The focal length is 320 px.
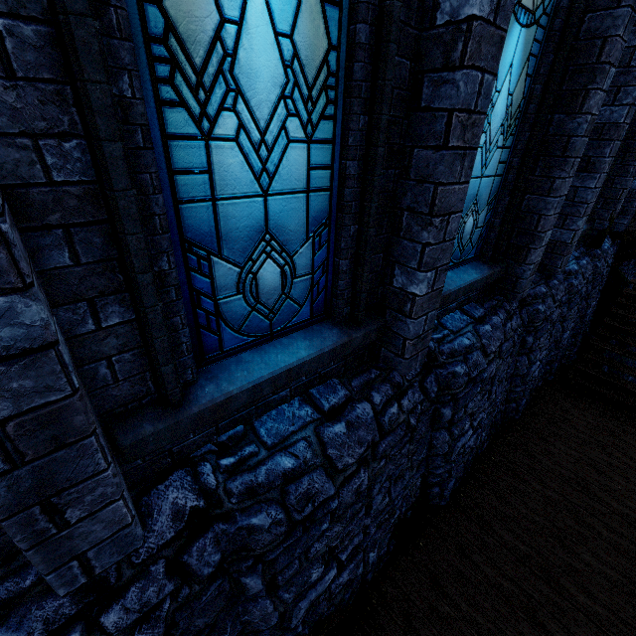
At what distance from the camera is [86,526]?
63.9 inches

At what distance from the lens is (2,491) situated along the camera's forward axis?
1.30 meters

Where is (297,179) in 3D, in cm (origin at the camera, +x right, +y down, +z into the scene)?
(-14, -96, 220)

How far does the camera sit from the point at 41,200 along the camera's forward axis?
1348 mm

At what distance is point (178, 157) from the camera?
1677 mm

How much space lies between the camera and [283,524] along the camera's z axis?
2.56 metres

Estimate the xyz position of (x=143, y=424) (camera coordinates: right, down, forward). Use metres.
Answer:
(-1.08, 0.66, 1.96)

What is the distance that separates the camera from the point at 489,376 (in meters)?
5.02

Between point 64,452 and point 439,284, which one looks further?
point 439,284

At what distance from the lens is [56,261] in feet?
4.80

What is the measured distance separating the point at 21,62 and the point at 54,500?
1.80 m

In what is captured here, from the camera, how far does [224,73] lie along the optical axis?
166cm

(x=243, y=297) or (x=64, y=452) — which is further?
(x=243, y=297)

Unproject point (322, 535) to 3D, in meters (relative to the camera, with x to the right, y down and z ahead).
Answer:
(0.04, 2.12, 3.10)

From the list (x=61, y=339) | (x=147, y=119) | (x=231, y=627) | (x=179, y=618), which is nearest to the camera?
(x=61, y=339)

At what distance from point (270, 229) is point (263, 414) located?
163cm

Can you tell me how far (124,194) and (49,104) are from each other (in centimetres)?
38

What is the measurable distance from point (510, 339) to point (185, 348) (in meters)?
5.20

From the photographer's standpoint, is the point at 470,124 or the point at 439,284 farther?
the point at 439,284

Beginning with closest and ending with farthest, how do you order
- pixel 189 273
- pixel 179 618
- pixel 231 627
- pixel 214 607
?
pixel 189 273 < pixel 179 618 < pixel 214 607 < pixel 231 627

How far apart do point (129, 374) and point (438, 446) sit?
13.8 feet

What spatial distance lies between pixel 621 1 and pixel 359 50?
374cm

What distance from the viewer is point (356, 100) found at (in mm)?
2162
